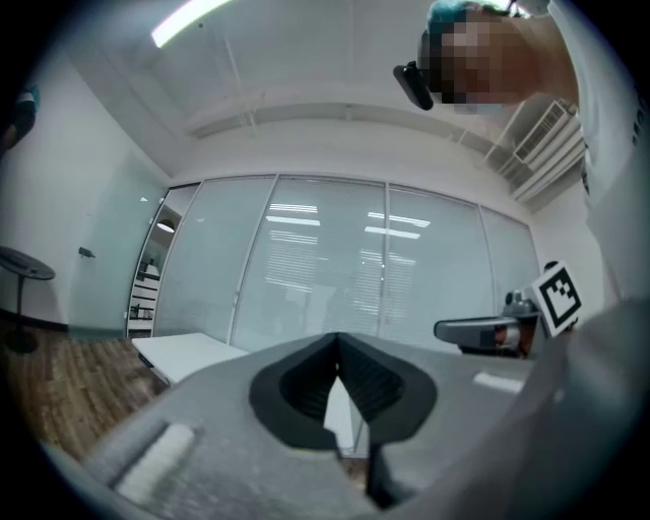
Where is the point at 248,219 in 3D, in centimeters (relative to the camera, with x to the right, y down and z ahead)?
(-78.3, -39.2, 138.0)

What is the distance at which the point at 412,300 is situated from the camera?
111.9 centimetres

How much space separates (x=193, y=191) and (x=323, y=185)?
1.928 metres

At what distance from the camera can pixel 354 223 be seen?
133.3 centimetres

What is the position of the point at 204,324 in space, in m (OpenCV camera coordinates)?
(-1.088, 0.572, 1.077)

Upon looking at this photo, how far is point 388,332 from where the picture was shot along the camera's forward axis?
105.4 cm

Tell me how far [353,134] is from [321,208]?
1.355 m

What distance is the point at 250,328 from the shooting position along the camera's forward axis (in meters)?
1.069

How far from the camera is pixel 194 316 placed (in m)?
1.102

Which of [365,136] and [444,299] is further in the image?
[365,136]

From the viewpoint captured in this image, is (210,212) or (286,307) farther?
(210,212)

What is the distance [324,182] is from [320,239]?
667mm

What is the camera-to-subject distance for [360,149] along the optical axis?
64.72 inches

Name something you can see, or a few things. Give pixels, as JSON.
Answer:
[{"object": "table", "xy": [188, 349]}]

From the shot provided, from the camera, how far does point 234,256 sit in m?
1.264

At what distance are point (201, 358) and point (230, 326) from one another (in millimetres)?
371

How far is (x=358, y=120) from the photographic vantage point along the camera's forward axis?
6.070ft
